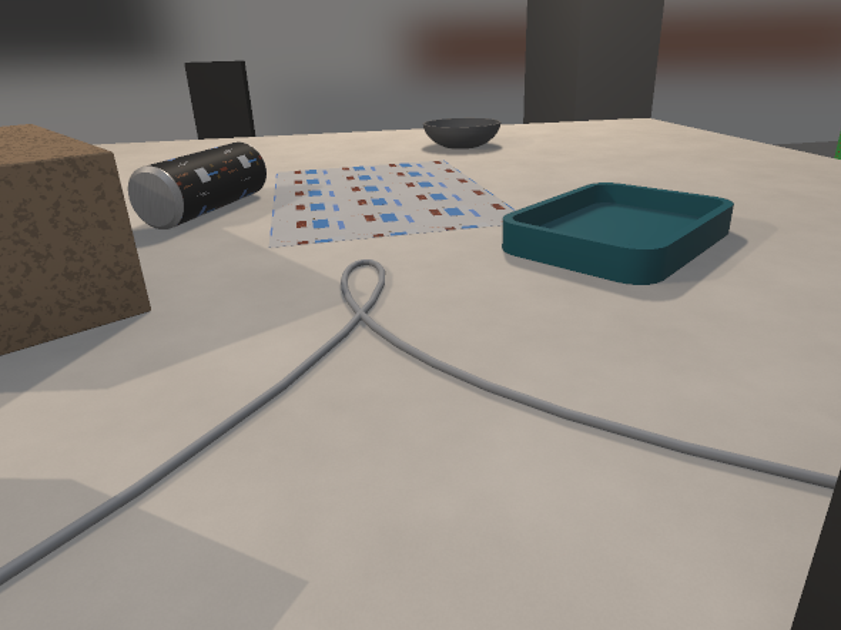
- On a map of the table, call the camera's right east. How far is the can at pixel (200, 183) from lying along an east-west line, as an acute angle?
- ~73°
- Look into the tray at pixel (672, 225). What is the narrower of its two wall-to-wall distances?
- ~103 millimeters
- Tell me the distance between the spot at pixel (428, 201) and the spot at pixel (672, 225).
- ~218 millimeters
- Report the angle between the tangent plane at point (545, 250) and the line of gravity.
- ~0°
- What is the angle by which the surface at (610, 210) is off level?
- ~1°
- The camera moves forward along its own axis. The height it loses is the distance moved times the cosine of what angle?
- ~65°
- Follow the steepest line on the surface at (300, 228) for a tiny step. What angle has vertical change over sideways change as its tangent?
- ~0°
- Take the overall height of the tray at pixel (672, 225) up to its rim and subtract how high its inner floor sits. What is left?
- ~16 millimeters
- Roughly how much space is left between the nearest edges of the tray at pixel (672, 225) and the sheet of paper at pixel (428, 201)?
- ~15 millimeters
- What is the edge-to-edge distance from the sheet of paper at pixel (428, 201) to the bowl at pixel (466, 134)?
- ~65 millimeters
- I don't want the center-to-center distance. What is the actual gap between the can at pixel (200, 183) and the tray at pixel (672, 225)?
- ~259 millimeters
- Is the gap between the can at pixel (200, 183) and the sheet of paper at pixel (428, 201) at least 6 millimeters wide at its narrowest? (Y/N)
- Y
